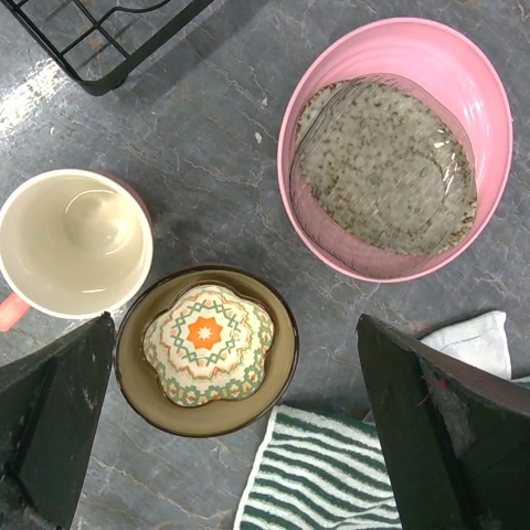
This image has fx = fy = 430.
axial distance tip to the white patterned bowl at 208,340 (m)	0.100
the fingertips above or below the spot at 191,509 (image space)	above
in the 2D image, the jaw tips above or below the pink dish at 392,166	below
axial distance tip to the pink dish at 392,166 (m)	0.207
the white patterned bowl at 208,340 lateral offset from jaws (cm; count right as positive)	-2.4
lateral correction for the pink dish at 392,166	right
